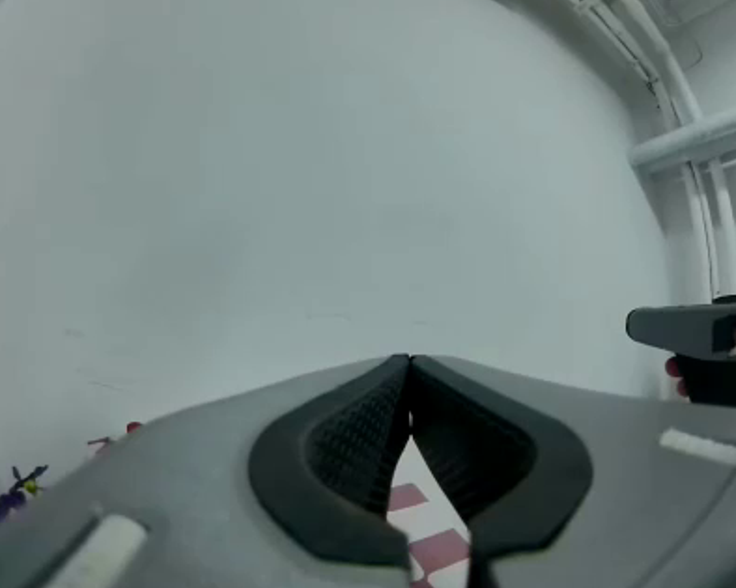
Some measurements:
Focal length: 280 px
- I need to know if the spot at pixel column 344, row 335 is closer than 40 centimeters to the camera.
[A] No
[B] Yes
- A
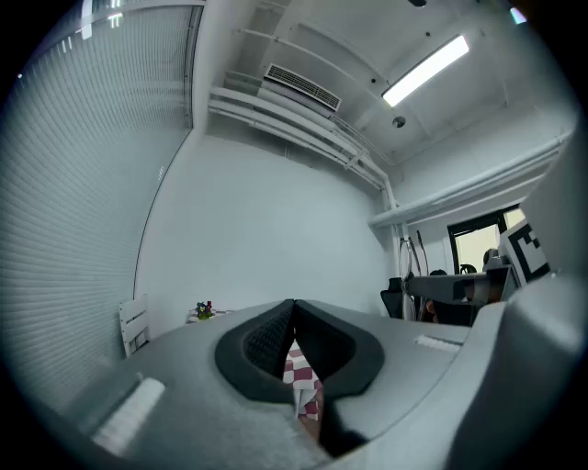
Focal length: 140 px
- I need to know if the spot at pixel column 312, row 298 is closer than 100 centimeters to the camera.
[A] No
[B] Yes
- A
